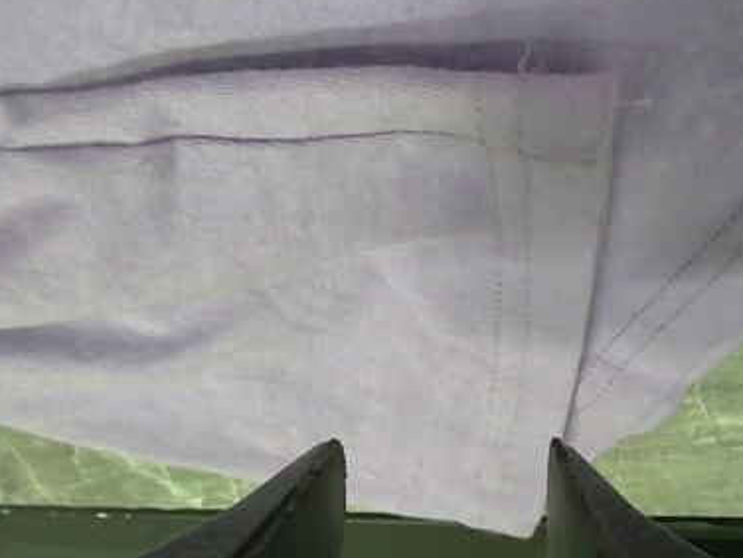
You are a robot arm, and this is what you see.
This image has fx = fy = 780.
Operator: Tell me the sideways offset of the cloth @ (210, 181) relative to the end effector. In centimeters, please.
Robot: Left: 4.4 cm
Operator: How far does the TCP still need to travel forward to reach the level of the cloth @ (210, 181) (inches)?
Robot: About 1.5 in
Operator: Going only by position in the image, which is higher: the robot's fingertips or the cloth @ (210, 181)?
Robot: The cloth @ (210, 181)
